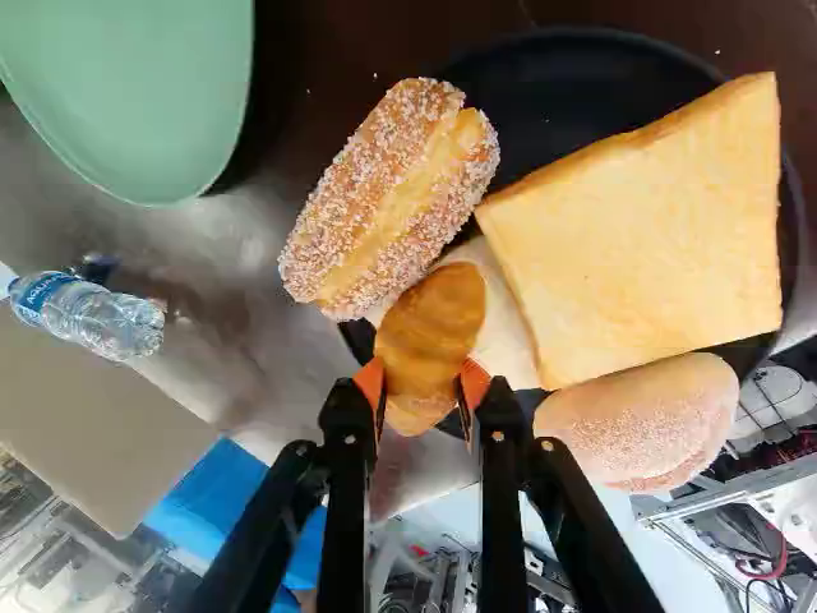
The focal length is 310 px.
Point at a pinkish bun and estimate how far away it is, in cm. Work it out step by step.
Pixel: (645, 414)
Endpoints: (627, 371), (660, 490)
Apparent size = sqrt((660 - 627)^2 + (490 - 371)^2) = 123 px
Real size: about 6.5 cm
Depth = focal length * real size / apparent size = 310 * 6.5 / 123 = 16.4 cm
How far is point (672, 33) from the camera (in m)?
0.122
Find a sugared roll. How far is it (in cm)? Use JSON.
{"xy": [389, 198], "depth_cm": 12.3}
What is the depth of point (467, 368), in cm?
17.1
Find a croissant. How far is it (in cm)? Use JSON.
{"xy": [435, 319], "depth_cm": 15.2}
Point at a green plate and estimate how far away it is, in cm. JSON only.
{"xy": [141, 90], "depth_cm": 19.3}
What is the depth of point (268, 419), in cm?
36.1
